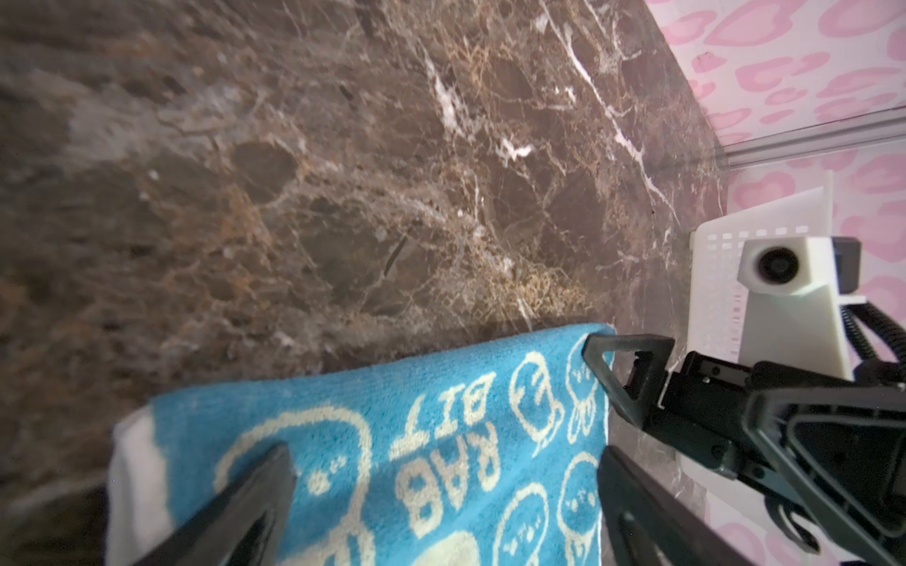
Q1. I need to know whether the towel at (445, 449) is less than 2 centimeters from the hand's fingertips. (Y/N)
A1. N

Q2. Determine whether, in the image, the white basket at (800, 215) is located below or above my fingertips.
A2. The white basket at (800, 215) appears above the fingertips in the image.

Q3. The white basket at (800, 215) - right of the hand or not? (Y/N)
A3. Y

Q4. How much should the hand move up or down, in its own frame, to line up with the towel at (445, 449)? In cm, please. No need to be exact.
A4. For the arm to point straight at the towel at (445, 449), its up/down shift in the end effector's frame is 3 centimeters down.

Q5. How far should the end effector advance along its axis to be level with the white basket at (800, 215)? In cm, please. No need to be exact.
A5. The axial distance from the jaws to the white basket at (800, 215) is 22 centimeters.

